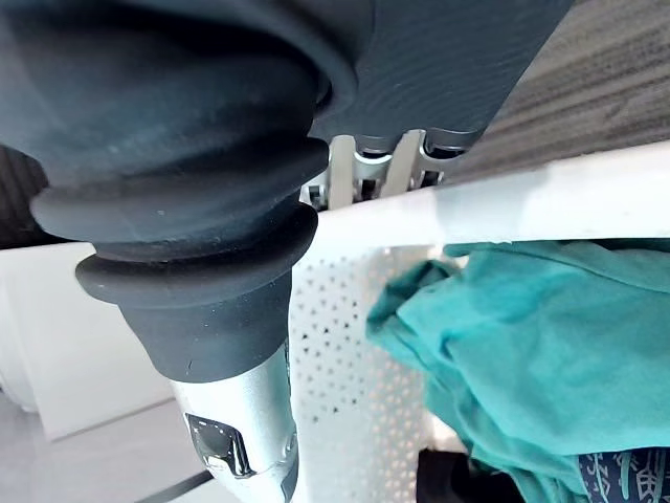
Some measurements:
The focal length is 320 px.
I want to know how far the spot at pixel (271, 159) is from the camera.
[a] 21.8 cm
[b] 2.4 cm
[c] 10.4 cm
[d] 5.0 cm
[d] 5.0 cm
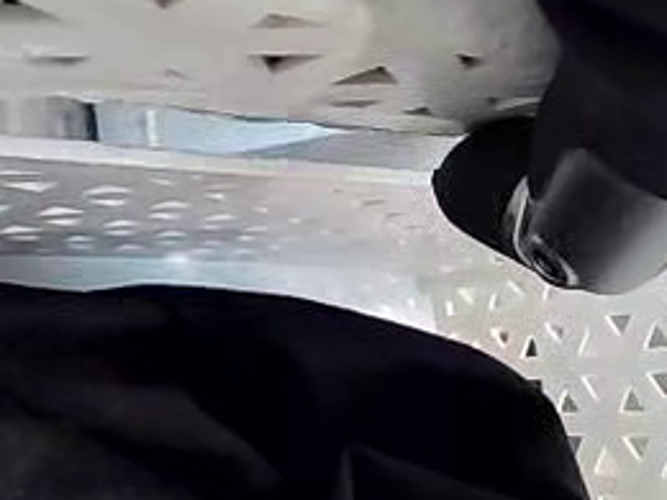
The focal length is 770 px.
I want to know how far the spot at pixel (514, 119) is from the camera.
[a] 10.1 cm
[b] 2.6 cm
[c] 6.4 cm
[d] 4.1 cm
[a] 10.1 cm
